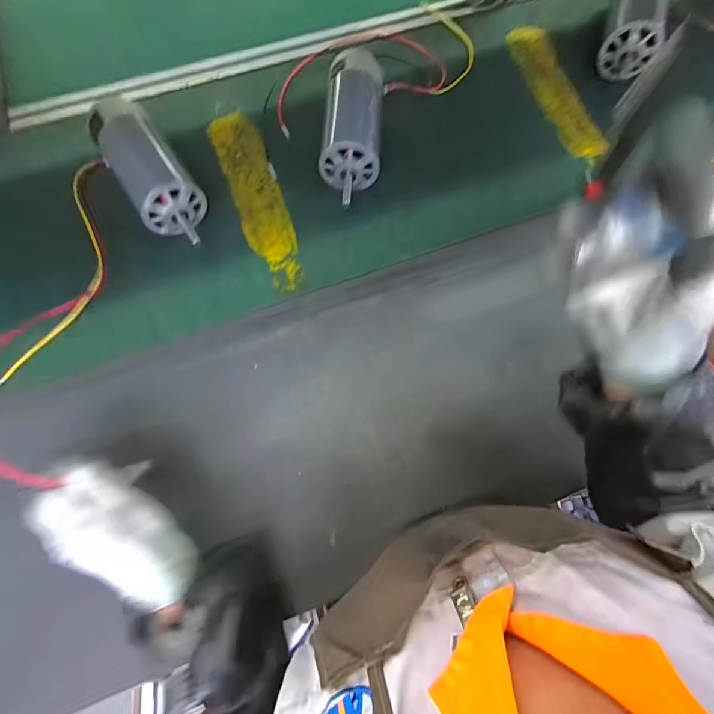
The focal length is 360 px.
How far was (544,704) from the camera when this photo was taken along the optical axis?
0.168 m

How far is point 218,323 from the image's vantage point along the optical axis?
1.493 feet

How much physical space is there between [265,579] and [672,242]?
437mm

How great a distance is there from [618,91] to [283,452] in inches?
31.15

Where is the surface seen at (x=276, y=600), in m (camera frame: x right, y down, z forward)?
(-0.083, 0.251, 0.373)

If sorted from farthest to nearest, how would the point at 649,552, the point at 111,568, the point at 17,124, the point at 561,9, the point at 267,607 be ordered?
the point at 561,9, the point at 17,124, the point at 267,607, the point at 111,568, the point at 649,552

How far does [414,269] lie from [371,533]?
0.325 metres

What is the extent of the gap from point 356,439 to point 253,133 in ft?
1.554

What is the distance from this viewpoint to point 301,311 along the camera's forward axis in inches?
18.23

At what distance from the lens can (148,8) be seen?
2.159 feet

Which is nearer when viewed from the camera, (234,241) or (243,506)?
(243,506)

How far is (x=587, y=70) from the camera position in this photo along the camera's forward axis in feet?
2.160

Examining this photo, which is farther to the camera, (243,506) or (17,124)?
(17,124)

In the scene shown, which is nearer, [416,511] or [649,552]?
[649,552]

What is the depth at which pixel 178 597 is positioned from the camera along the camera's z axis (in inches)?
11.34

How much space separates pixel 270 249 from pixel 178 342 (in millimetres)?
171

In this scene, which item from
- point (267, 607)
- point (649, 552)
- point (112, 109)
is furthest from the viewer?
point (112, 109)

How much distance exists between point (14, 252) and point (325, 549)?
56.9cm

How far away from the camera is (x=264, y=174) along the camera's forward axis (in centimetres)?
52.9

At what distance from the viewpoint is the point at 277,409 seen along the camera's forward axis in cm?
43.2

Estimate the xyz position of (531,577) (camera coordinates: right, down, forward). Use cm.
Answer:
(11.2, 14.1, 23.2)

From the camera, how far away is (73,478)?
303 millimetres

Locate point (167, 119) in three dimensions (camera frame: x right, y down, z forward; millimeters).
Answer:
(-283, -356, 543)
